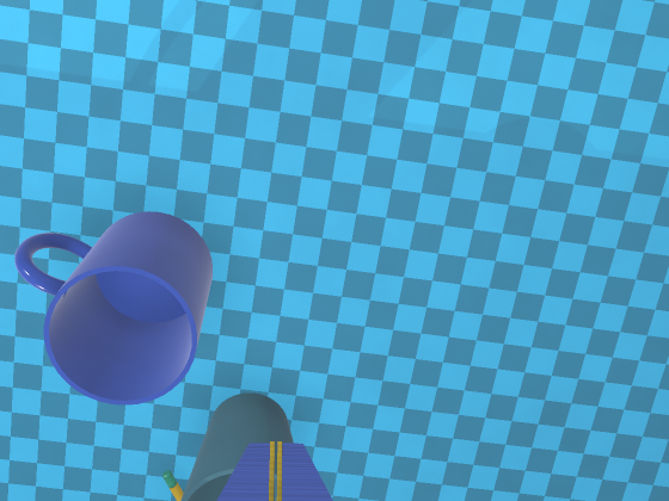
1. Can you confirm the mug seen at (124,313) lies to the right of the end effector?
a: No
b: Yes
a
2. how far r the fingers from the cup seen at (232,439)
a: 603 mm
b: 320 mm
b
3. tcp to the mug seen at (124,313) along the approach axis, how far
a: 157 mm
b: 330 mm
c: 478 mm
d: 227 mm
b
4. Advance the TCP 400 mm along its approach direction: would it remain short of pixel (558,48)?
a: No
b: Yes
a
